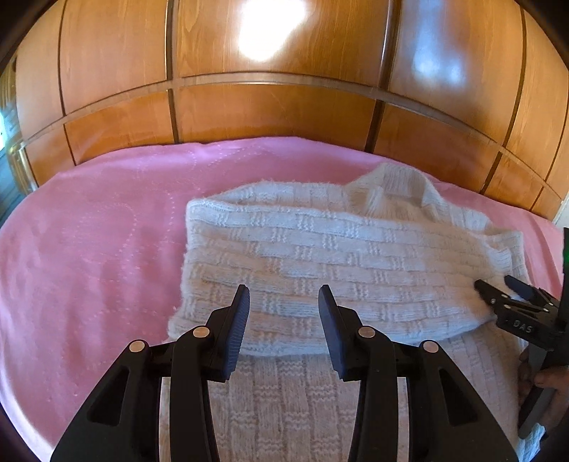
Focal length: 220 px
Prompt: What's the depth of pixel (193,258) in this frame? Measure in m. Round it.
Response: Approx. 0.18 metres.

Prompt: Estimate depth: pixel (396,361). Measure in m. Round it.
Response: Approx. 0.06 metres.

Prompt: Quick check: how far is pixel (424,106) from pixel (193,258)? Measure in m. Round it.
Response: Approx. 0.46 metres.

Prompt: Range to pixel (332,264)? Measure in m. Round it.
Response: Approx. 0.17 metres.

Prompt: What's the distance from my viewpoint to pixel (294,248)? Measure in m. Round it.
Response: Approx. 0.18 metres.

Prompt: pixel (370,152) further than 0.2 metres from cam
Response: Yes.

